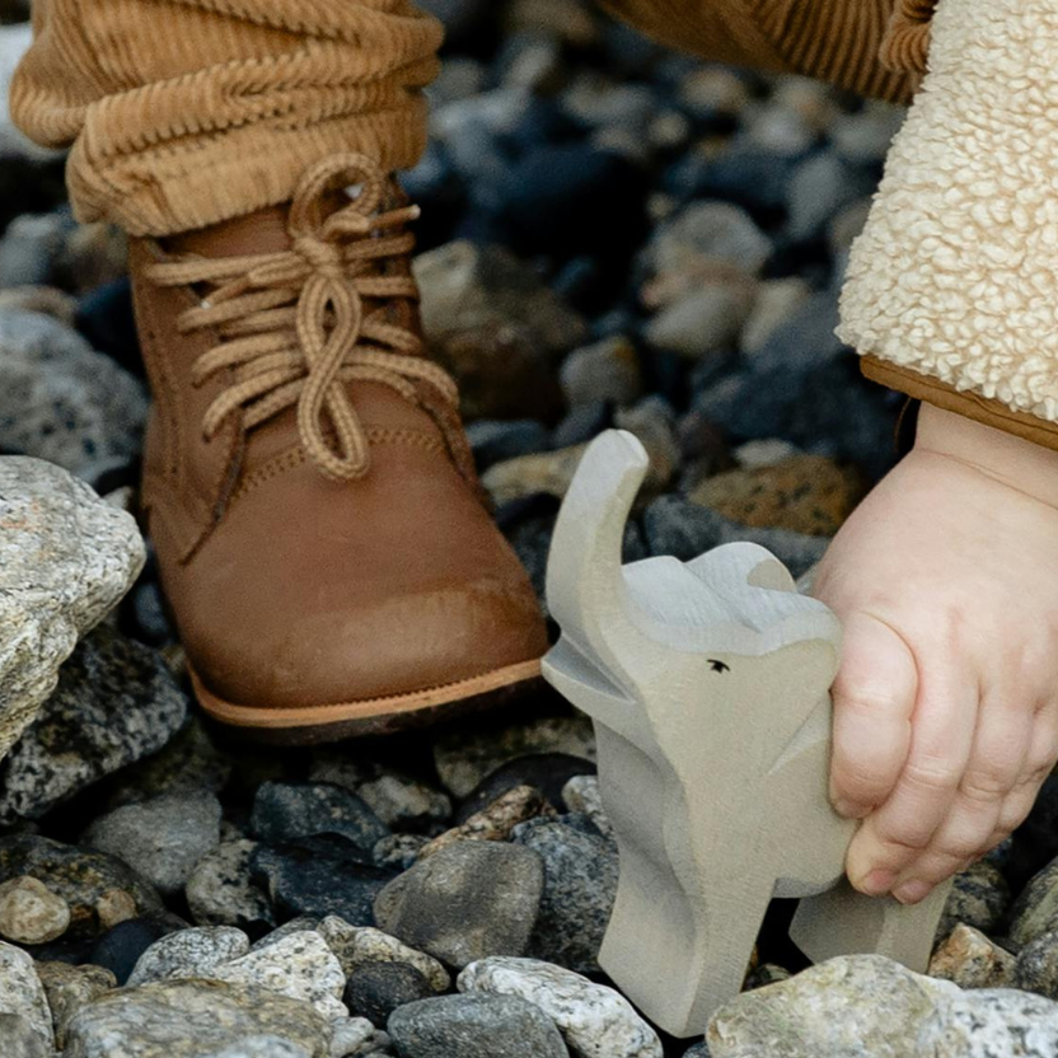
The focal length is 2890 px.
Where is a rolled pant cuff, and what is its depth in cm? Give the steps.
Position in the image: (232, 171)
Edges: (73, 204), (424, 130)
Apparent size = sqrt((424 - 73)^2 + (204 - 130)^2) = 359 px
Real size ≈ 8.4 cm
Depth = focal length * real size / apparent size = 2890 * 8.4 / 359 = 67.6 cm
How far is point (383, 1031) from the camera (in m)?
0.544
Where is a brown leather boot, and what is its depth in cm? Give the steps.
Position in the image: (317, 477)
Edges: (254, 218), (383, 728)
Apparent size = sqrt((383 - 254)^2 + (728 - 218)^2) = 526 px
Real size ≈ 12.3 cm
Depth = focal length * real size / apparent size = 2890 * 12.3 / 526 = 67.6 cm
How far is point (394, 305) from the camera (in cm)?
70.2
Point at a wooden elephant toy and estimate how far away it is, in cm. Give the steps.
Position in the image: (708, 752)
Edges: (613, 430), (736, 991)
Apparent size = sqrt((736 - 613)^2 + (991 - 430)^2) = 574 px
Real size ≈ 10.6 cm
Depth = focal length * real size / apparent size = 2890 * 10.6 / 574 = 53.4 cm
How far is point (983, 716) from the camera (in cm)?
54.4
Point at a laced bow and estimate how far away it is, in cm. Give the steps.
Position in the image: (317, 319)
Edges: (319, 467), (324, 159)
Apparent size = sqrt((324 - 319)^2 + (467 - 159)^2) = 308 px
Real size ≈ 7.3 cm
Depth = focal length * real size / apparent size = 2890 * 7.3 / 308 = 68.5 cm
